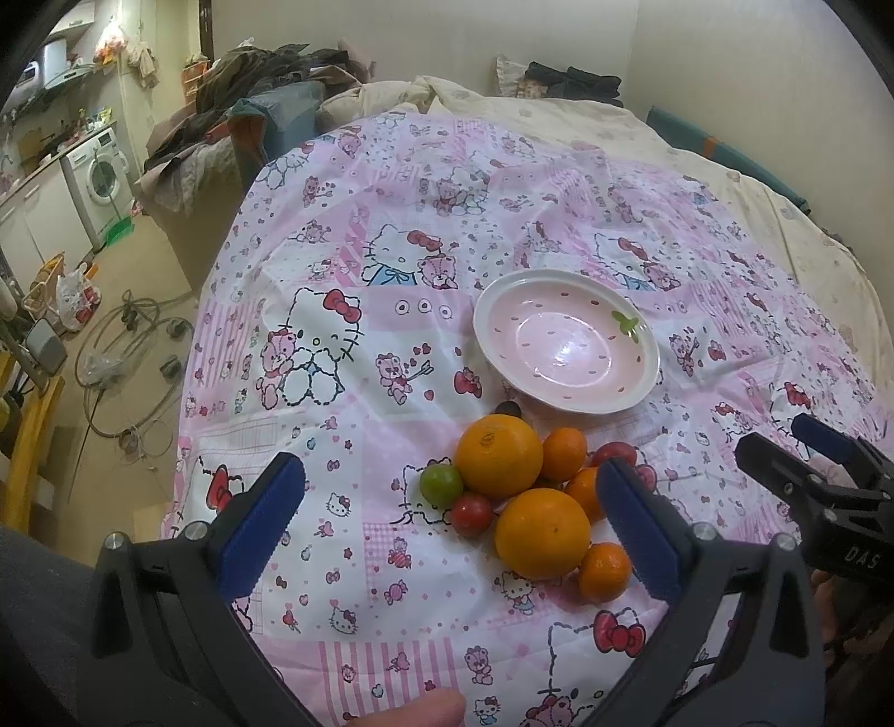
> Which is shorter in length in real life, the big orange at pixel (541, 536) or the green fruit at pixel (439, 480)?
The green fruit
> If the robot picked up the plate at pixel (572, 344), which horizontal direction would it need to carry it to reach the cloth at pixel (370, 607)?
Left
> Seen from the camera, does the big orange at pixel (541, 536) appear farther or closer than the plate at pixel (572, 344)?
Closer
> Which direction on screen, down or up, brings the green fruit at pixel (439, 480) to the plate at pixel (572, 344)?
Up
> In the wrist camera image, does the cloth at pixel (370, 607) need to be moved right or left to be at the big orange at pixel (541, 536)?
Right
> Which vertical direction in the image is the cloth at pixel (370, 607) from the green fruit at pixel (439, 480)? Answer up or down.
Down
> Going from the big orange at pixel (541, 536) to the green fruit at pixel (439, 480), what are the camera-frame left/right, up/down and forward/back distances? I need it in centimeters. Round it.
Left 6 cm / up 2 cm / forward 4 cm
